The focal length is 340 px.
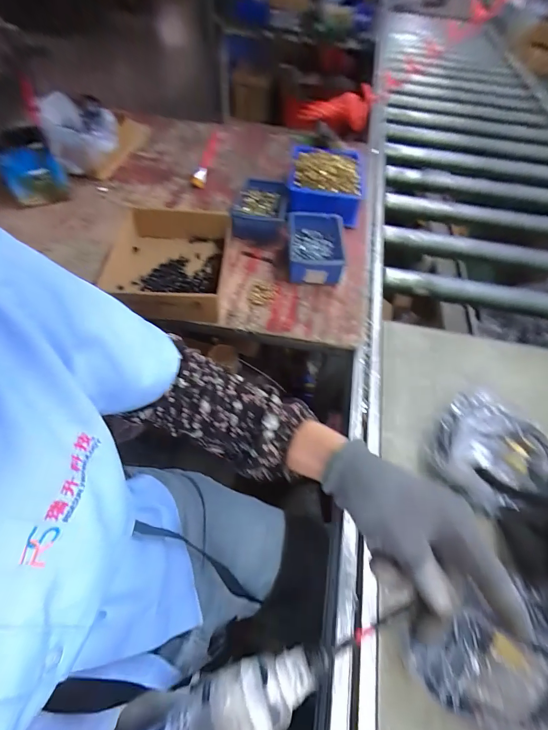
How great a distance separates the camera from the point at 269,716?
0.670ft

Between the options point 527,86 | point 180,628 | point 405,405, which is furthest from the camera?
point 527,86

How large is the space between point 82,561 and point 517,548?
441 millimetres

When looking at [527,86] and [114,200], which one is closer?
[114,200]

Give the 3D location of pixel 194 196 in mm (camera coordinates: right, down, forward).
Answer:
(-179, -377, 760)

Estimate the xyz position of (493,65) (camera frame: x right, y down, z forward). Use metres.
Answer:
(0.997, -1.357, 1.539)

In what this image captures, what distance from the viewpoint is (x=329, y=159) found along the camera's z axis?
0.694m

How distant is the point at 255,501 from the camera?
0.585 meters

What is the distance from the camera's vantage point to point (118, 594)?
325mm

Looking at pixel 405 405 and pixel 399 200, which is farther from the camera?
pixel 399 200

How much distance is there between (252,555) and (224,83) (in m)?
2.696

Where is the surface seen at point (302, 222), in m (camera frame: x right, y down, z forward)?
(0.053, -0.263, 0.627)

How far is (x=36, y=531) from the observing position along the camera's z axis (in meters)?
0.206

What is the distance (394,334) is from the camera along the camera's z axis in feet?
1.874

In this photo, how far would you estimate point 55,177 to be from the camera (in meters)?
0.658

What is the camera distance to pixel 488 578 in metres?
0.226

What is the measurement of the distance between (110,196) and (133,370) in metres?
0.609

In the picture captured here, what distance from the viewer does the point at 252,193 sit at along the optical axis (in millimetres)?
694

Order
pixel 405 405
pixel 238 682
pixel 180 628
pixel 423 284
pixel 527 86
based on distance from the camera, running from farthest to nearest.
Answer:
pixel 527 86 → pixel 423 284 → pixel 405 405 → pixel 180 628 → pixel 238 682

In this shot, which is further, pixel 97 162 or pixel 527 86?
pixel 527 86

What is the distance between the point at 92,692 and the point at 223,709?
0.564ft

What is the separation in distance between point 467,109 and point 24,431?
5.512 ft

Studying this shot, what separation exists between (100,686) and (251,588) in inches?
8.92
